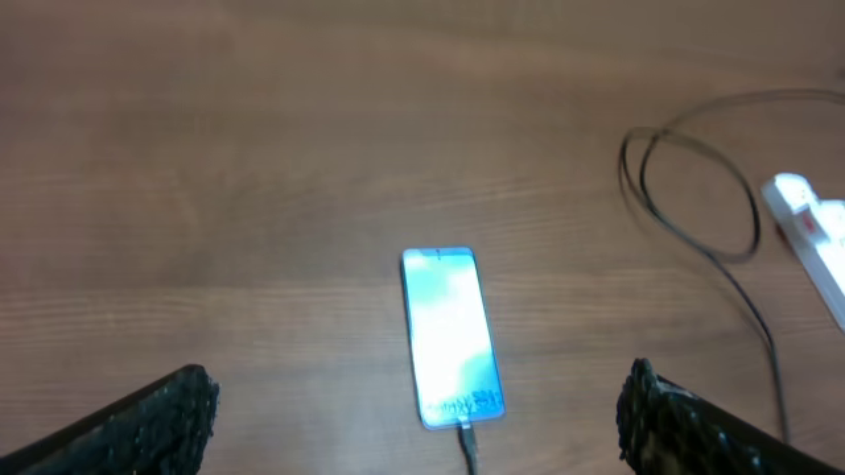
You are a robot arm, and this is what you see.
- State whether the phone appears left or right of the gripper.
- Right
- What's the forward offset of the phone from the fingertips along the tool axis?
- 228 mm
